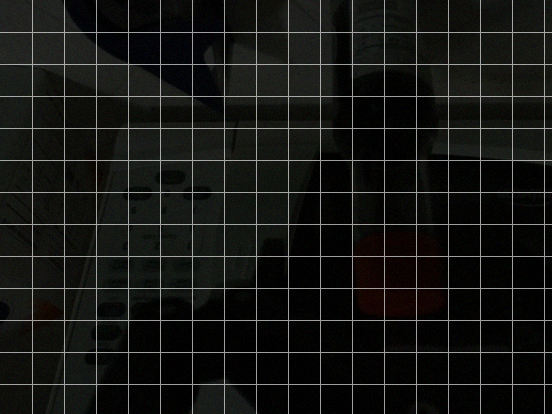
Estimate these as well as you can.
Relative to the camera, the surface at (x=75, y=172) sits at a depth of 0.356 m.
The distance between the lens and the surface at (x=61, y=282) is 0.348 m.
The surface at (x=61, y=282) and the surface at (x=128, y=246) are 0.121 m apart.
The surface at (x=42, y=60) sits 0.291 m from the camera.
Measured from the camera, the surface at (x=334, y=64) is 0.202 m away.
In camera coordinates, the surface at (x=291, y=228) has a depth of 0.244 m.
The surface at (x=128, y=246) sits 0.263 m from the camera.
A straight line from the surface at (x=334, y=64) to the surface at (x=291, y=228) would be 0.093 m long.
